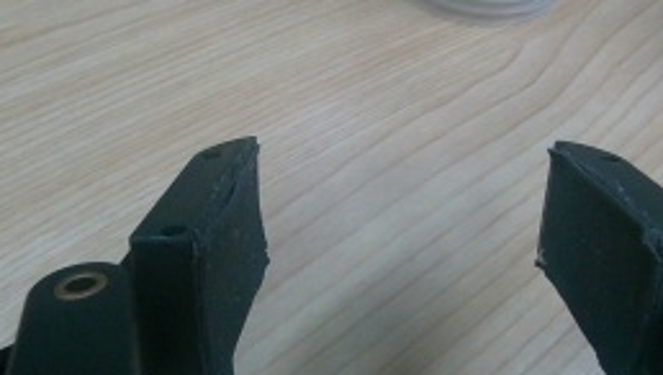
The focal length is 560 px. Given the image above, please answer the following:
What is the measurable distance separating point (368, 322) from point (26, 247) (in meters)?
0.08

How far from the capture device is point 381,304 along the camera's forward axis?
5.21 inches

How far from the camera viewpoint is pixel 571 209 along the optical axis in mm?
91

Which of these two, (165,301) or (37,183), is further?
(37,183)

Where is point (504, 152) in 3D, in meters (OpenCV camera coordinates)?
(0.050, -0.010, 0.159)

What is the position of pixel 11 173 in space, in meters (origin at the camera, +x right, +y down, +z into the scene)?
(-0.083, -0.004, 0.147)

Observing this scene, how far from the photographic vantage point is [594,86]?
0.17 m

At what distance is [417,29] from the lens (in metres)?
0.18

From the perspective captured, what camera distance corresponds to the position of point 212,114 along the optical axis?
16.1 cm

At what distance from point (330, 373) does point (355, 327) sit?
12mm

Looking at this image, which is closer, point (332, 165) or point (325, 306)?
point (325, 306)

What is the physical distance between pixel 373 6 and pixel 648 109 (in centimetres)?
9.5

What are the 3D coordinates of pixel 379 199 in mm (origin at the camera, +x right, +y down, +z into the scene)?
(13, 3, 148)

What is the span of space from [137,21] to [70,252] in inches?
3.21

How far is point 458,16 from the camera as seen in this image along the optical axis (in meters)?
0.18

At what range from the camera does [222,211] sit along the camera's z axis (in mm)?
80

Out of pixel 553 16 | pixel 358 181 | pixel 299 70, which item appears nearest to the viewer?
pixel 358 181

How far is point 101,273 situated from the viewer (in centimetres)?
7.0

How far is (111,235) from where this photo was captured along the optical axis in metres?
0.14

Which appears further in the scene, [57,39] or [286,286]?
[57,39]

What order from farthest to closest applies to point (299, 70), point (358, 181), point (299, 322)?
point (299, 70)
point (358, 181)
point (299, 322)

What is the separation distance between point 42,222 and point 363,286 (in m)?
0.08

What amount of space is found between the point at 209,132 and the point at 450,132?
0.07 meters
